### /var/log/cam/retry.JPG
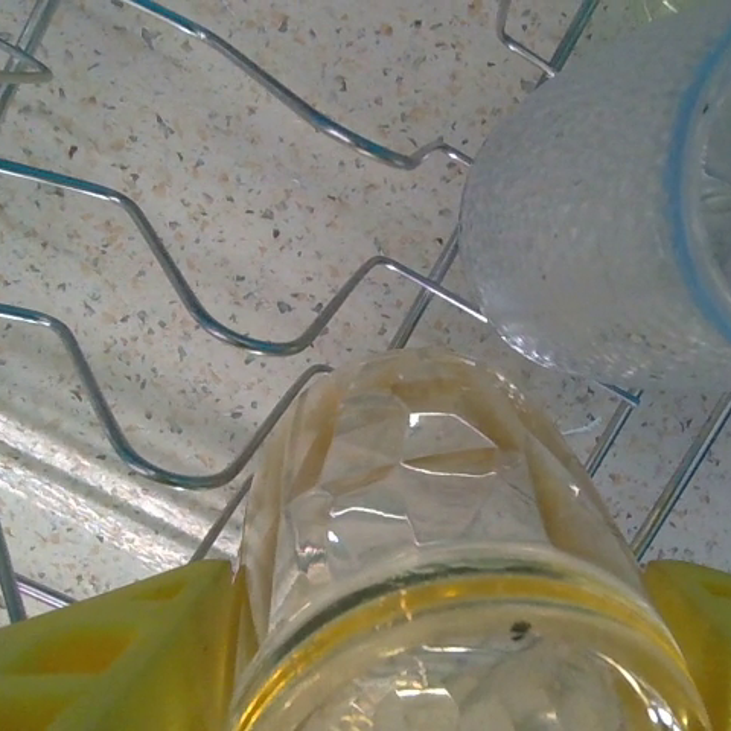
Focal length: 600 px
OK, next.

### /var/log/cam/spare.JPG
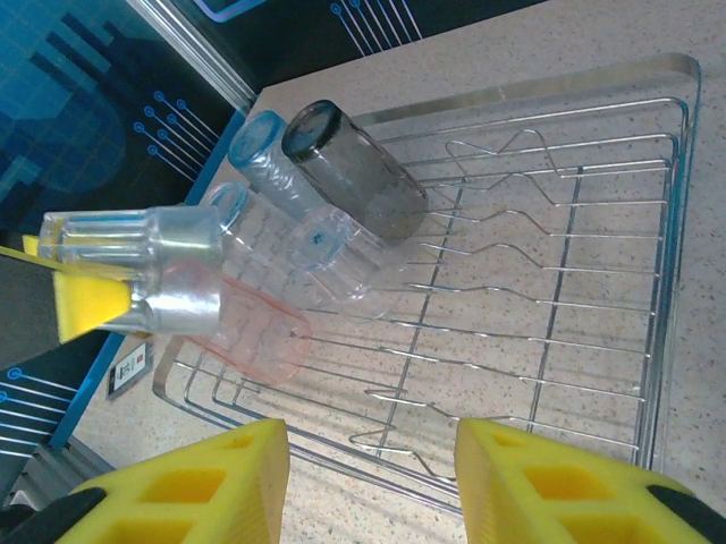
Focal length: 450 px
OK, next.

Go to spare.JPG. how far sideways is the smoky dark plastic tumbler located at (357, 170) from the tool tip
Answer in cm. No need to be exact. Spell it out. One centimetre left
